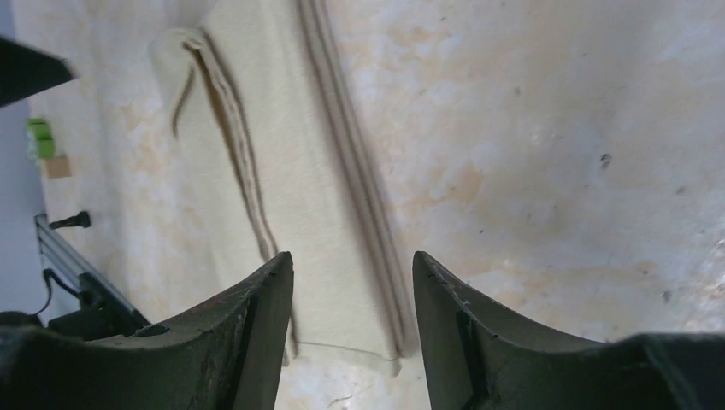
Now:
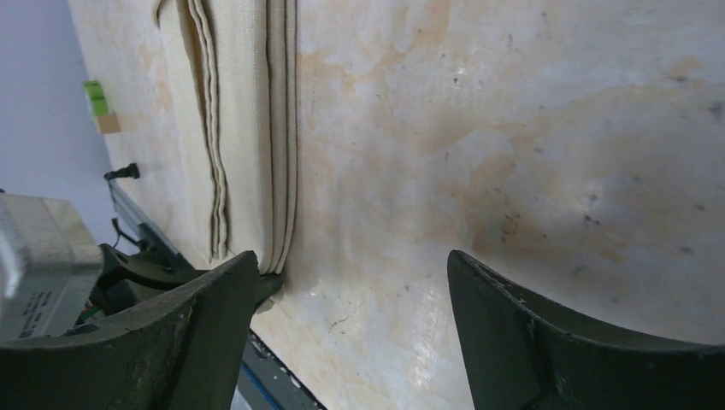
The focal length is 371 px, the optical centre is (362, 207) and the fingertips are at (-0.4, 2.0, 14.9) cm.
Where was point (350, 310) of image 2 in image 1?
[356, 390]
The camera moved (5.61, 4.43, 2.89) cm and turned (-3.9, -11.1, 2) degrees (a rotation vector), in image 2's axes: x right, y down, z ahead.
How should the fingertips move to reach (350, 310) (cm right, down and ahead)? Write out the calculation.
In image 1: (356, 390)
Lens distortion: small
With the camera's turn undone = (356, 390) rotated by (3.9, 11.1, -2) degrees = (434, 361)
Disparity in x = 434 - 350 = 84 px
Pixels from centre = 434 - 362 = 72 px
Depth = (focal length * move right - pixels from centre * move ahead) / disparity = (371 * 5.61 - 72 * 2.89) / 84 = (2081.31 - 208.08) / 84 = 1873.23 / 84 = 22.3 cm
Right of the camera = (x - centre x) * depth / focal length = (350 - 362) * 22.3 / 371 = -0.7 cm
Down from the camera = (y - centre y) * depth / focal length = (310 - 207) * 22.3 / 371 = 6.2 cm
Offset = (right, down, depth) - fingertips = (-0.7, 6.2, 22.3) - (-0.4, 2.0, 14.9) = (-0.3, 4.2, 7.4) cm
Between the fingers? no
